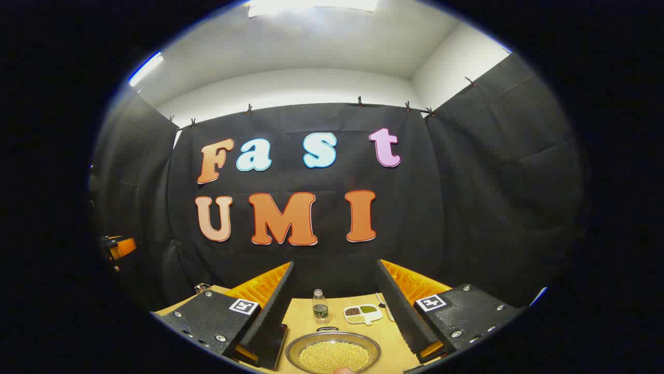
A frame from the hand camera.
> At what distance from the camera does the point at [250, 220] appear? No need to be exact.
31 inches
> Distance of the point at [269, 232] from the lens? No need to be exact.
31 inches
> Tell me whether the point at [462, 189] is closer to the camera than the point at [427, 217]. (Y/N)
Y
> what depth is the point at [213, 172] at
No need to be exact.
33 inches
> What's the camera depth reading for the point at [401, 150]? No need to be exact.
38 inches
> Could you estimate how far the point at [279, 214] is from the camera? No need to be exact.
32 inches
